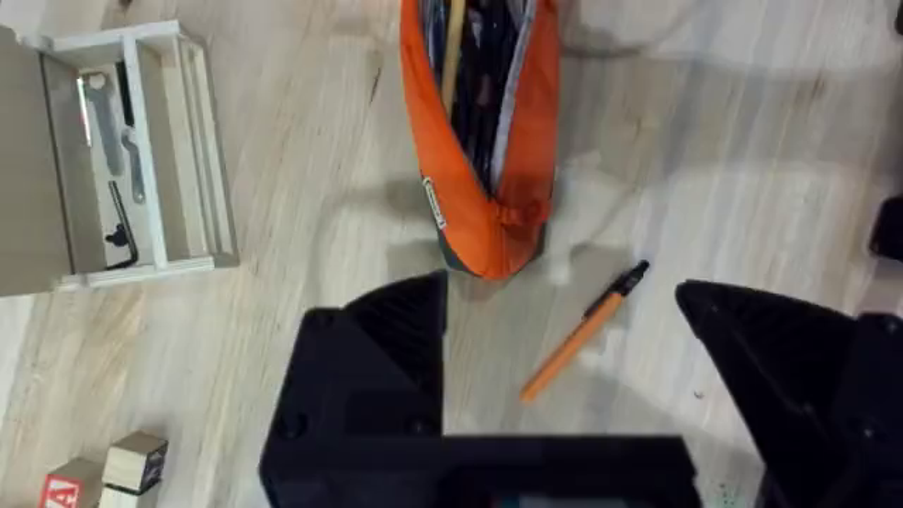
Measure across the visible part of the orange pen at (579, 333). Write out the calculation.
Actual span ≈ 14.5 cm
Edges: (521, 396), (646, 262)
Apparent span = √((646 - 521)² + (396 - 262)²) = 183 px
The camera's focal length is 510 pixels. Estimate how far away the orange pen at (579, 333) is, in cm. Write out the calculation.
Depth = focal length × actual span / apparent span = 510 × 14.5 / 183 = 40.4 cm
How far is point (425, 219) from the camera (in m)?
0.415
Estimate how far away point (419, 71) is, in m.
0.316
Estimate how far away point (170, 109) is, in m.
0.409
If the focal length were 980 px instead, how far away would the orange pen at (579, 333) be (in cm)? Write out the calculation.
Depth = focal length × actual span / apparent span = 980 × 14.5 / 183 = 77.7 cm
